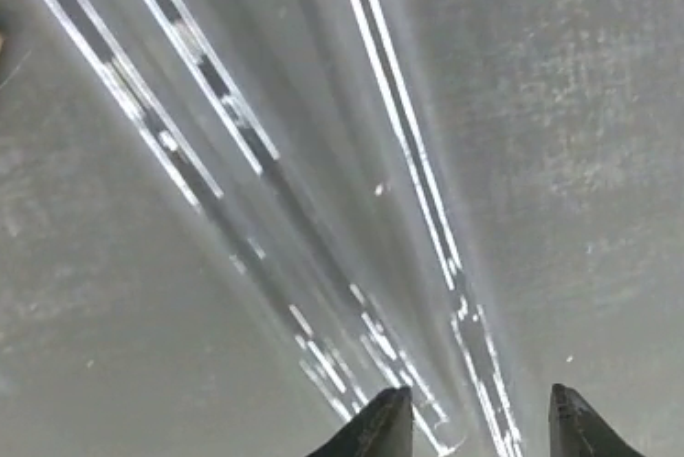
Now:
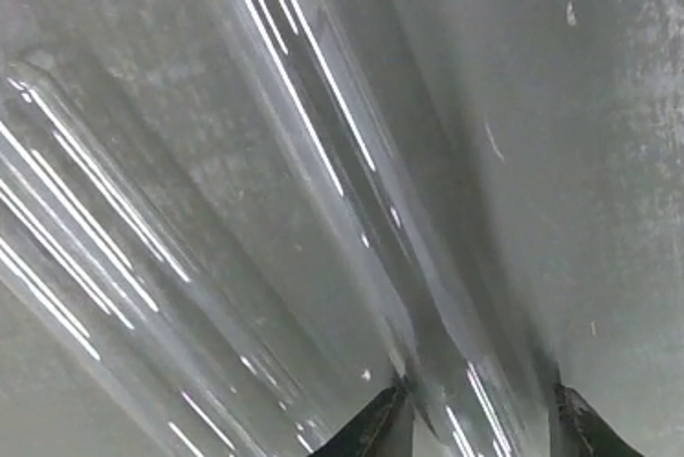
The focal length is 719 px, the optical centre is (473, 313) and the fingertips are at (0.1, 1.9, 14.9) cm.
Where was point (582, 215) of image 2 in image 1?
[556, 40]
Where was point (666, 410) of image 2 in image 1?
[621, 224]
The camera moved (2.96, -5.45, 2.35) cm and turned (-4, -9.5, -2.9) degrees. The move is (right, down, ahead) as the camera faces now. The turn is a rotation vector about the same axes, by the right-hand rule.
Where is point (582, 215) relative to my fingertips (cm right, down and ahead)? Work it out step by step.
Same point in image 1: (556, 40)
Lens distortion: small
Corrected for the turn = (556, 40) rotated by (4, 9.5, 2.9) degrees = (701, -22)
Parallax in y = -22 - 215 = -237 px
Pixels from centre = -22 - 313 = -335 px
Depth = (focal length * move down - pixels from centre * move ahead) / parallax = (719 * (-5.45) - (-335) * 2.35) / (-237) = (-3918.55 - (-787.25)) / (-237) = -3131.3 / (-237) = 13.2 cm
Right of the camera = (x - centre x) * depth / focal length = (582 - 473) * 13.2 / 719 = 2.0 cm
Down from the camera = (y - centre y) * depth / focal length = (215 - 313) * 13.2 / 719 = -1.8 cm
Offset = (right, down, depth) - fingertips = (2.0, -1.8, 13.2) - (0.1, 1.9, 14.9) = (1.9, -3.7, -1.7) cm
Between the fingers? no
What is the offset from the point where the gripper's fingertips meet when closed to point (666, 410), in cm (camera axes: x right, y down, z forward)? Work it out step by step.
Same point in image 1: (621, 224)
Lens distortion: small
Corrected for the turn = (621, 224) rotated by (4, 9.5, 2.9) degrees = (759, 178)
Parallax in y = 178 - 410 = -232 px
Pixels from centre = 178 - 313 = -135 px
Depth = (focal length * move down - pixels from centre * move ahead) / parallax = (719 * (-5.45) - (-135) * 2.35) / (-232) = (-3918.55 - (-317.25)) / (-232) = -3601.3 / (-232) = 15.5 cm
Right of the camera = (x - centre x) * depth / focal length = (666 - 473) * 15.5 / 719 = 4.2 cm
Down from the camera = (y - centre y) * depth / focal length = (410 - 313) * 15.5 / 719 = 2.1 cm
Offset = (right, down, depth) - fingertips = (4.2, 2.1, 15.5) - (0.1, 1.9, 14.9) = (4.1, 0.2, 0.6) cm
Between the fingers? maybe
